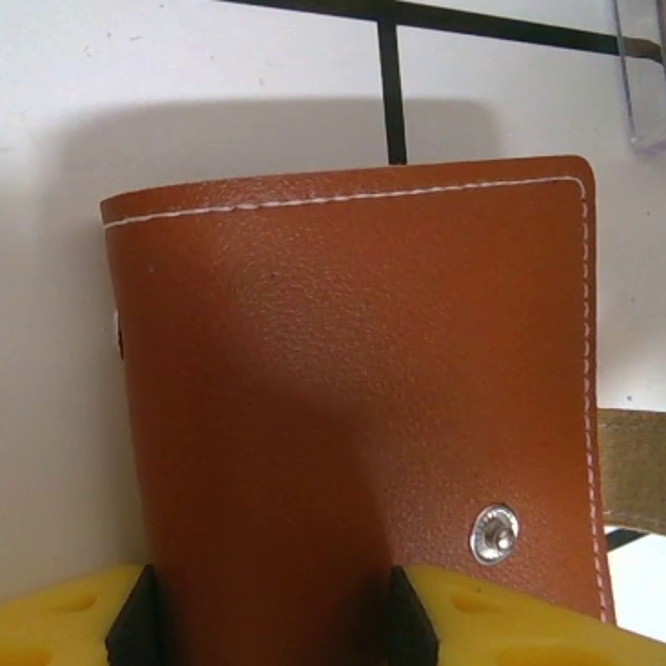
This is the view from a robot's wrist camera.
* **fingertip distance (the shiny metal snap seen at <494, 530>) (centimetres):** 3
